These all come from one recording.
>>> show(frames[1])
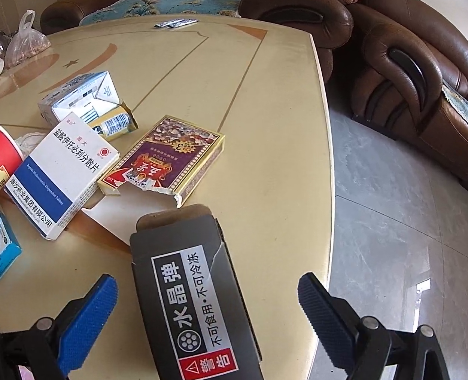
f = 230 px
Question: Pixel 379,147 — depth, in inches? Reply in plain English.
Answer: Looks like 39.0 inches.

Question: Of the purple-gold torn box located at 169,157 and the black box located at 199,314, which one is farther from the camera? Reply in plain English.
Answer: Looks like the purple-gold torn box.

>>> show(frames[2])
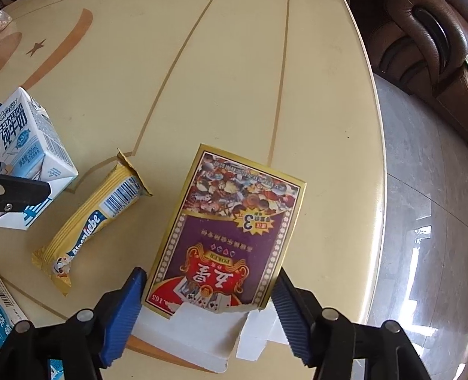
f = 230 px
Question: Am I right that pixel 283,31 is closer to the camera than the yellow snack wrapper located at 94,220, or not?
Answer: no

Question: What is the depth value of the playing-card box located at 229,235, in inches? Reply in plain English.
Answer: Maybe 4.0 inches.

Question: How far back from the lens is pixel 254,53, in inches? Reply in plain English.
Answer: That's 7.9 inches.

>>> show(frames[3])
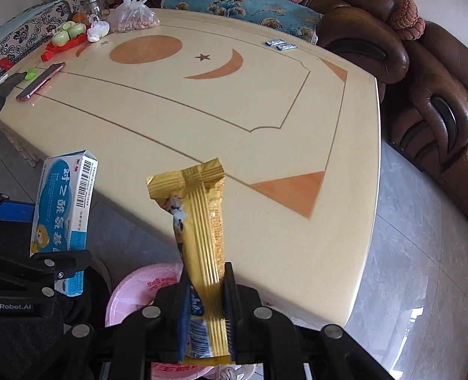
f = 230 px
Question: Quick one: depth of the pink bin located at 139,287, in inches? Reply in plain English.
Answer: Estimated at 18.0 inches.

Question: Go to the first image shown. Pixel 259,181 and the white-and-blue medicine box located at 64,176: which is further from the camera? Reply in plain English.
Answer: Pixel 259,181 is deeper.

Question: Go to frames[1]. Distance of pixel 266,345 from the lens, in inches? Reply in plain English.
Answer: Approximately 4.6 inches.

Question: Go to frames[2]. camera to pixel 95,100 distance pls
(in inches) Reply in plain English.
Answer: 6.7 inches.

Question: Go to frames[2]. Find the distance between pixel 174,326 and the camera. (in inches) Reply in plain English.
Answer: 3.7 inches.

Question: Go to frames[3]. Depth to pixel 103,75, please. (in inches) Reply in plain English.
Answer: Somewhere near 17.1 inches.

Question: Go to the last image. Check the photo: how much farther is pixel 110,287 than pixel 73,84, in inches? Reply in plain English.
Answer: 7.4 inches farther.

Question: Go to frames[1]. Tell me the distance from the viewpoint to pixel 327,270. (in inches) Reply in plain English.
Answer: Roughly 5.8 inches from the viewpoint.

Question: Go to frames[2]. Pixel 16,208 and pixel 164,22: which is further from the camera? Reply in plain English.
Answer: Probably pixel 164,22.

